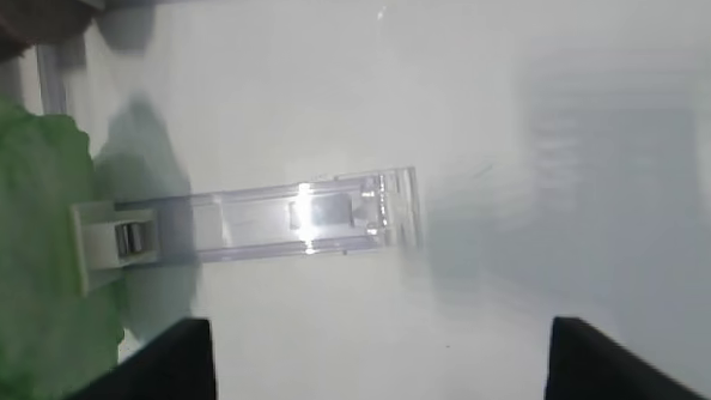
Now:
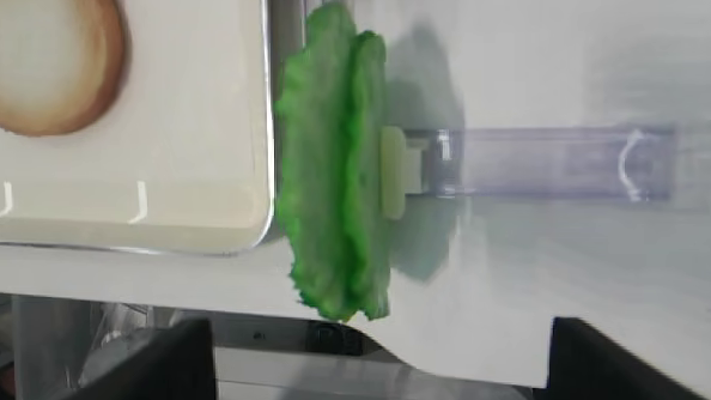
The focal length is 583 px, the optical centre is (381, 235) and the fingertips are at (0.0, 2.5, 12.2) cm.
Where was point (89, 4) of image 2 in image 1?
out of view
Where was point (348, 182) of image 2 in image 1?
out of view
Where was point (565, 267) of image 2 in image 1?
[307, 322]
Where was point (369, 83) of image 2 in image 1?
[21, 167]
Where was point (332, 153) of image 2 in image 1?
out of view
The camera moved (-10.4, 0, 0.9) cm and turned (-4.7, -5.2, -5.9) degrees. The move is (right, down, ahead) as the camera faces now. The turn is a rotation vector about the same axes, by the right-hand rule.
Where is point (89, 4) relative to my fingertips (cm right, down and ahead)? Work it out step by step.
In image 1: out of view, so can't triangulate
Depth ≈ 29.5 cm
Right of the camera ≈ -14.6 cm
Down from the camera ≈ -11.6 cm
Offset = (right, down, depth) - fingertips = (-14.6, -11.6, 29.5) - (0.0, 2.5, 12.2) = (-14.6, -14.1, 17.3) cm
If I closed now, would that point be between the fingertips? no
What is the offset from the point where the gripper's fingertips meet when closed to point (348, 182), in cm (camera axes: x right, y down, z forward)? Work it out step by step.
In image 1: out of view, so can't triangulate
Depth ≈ 19.5 cm
Right of the camera = (x - centre x) · depth / focal length = (348 - 381) · 19.5 / 583 = -1.1 cm
Down from the camera = (y - centre y) · depth / focal length = (182 - 235) · 19.5 / 583 = -1.8 cm
Offset = (right, down, depth) - fingertips = (-1.1, -1.8, 19.5) - (0.0, 2.5, 12.2) = (-1.1, -4.3, 7.3) cm
If I closed now, would that point be between the fingertips? no
